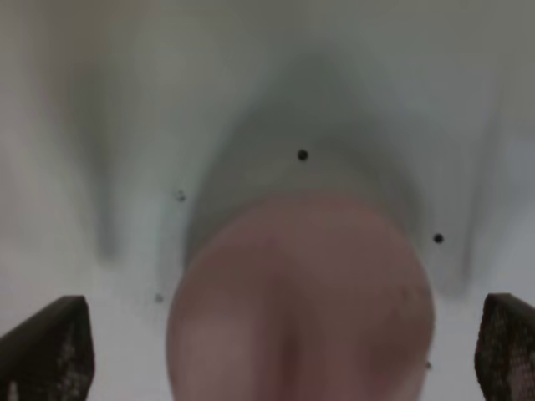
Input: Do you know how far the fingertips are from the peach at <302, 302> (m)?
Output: About 0.010 m from the peach at <302, 302>.
